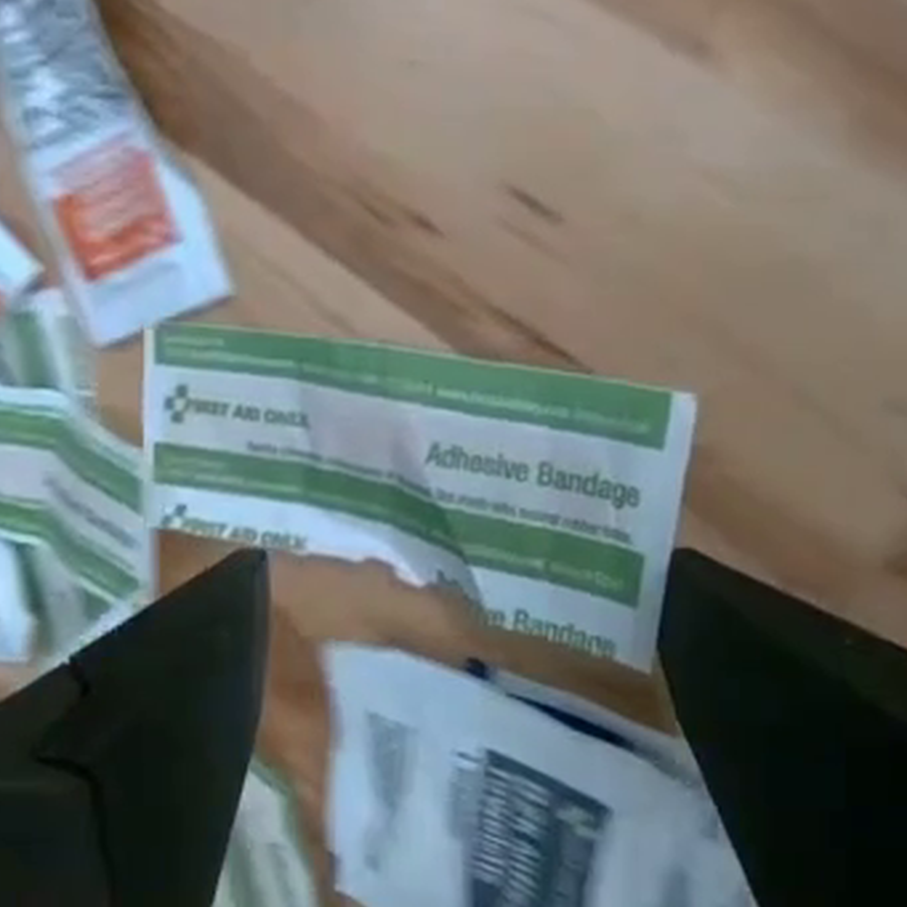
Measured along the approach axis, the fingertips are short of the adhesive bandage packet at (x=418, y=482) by 15 mm.
